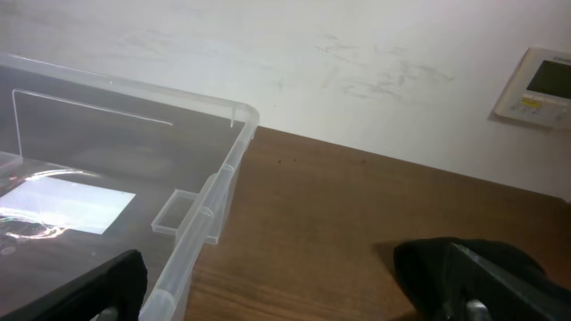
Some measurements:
camera range to the spot at (320, 86): 56.4 centimeters.
estimated 3D distance, the spot at (317, 81) to the spot at (246, 251): 36.3 centimeters.
range delta the spot at (317, 81) minus the spot at (467, 289): 48.0 centimeters.
viewer distance to the spot at (454, 111): 52.8 centimeters.
the spot at (45, 53) depth value: 63.0 centimeters.
farther item, the spot at (246, 251) vs the spot at (336, 57): The spot at (336, 57).
the spot at (45, 53) distance from the spot at (454, 111): 85.6 centimeters.
Euclidean the spot at (320, 86)–the spot at (467, 289): 51.6 centimeters.
